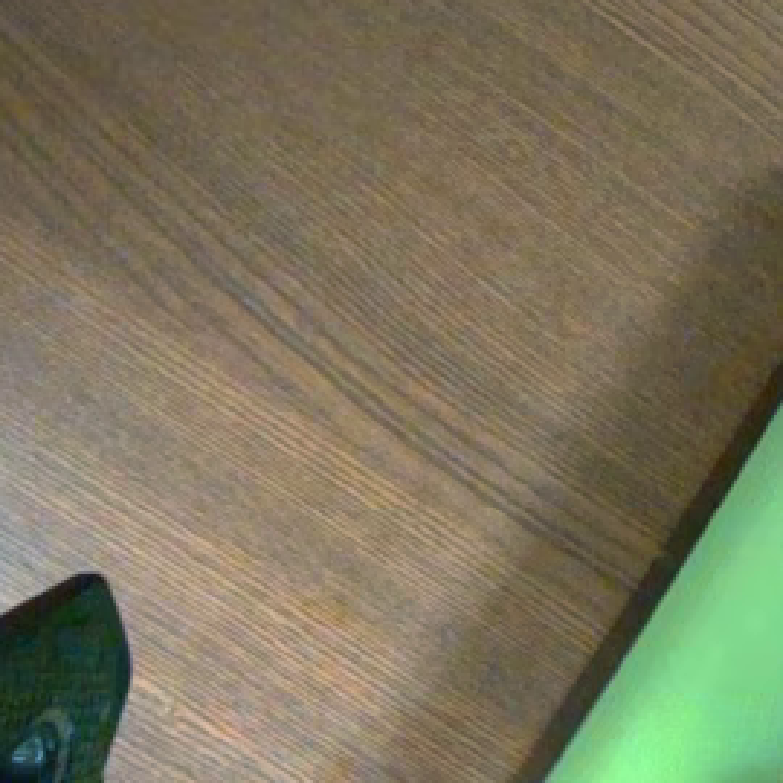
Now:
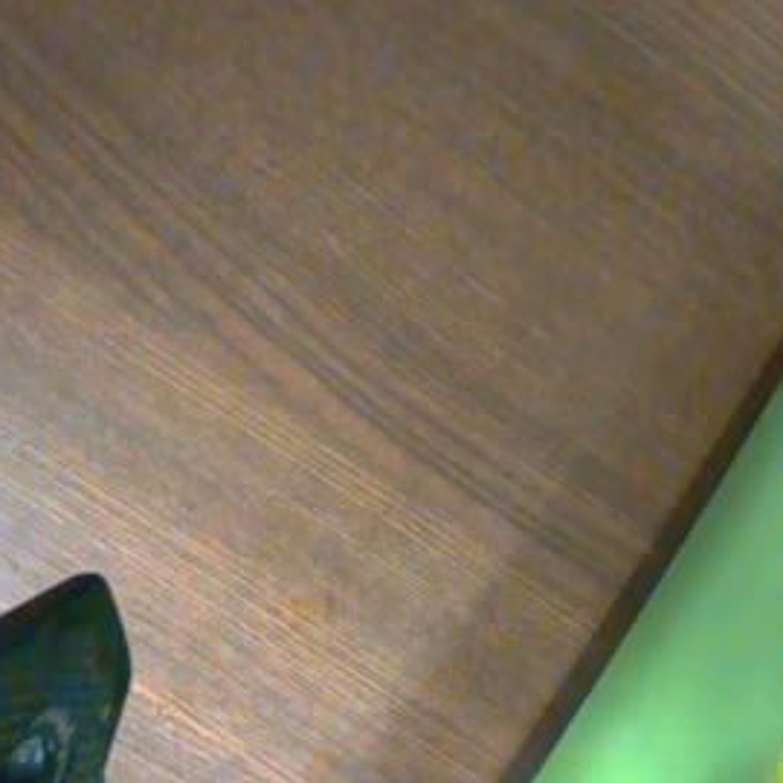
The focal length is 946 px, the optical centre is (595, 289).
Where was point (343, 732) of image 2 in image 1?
[354, 734]
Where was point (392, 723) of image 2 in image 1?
[403, 725]
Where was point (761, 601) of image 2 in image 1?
[772, 605]
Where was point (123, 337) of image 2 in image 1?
[137, 340]
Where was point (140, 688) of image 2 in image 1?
[151, 689]
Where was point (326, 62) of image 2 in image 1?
[339, 65]
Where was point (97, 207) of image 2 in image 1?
[111, 210]
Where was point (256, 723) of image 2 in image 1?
[269, 725]
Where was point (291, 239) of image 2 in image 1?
[304, 242]
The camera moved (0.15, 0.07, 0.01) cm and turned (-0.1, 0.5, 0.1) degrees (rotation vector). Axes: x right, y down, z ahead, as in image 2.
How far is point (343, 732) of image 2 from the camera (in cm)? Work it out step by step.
Same point in image 1: (354, 734)
Lens distortion: small
With the camera's turn undone = (354, 734) rotated by (0.1, -0.5, -0.1) degrees = (346, 733)
Shift in x = 346 - 343 = 3 px, too small to triangulate
Depth ~ 30.3 cm
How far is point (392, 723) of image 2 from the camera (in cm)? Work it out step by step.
Same point in image 1: (403, 725)
Lens distortion: small
With the camera's turn undone = (403, 725) rotated by (0.1, -0.5, -0.1) degrees = (395, 724)
Shift in x = 395 - 392 = 3 px, too small to triangulate
Depth ~ 30.6 cm
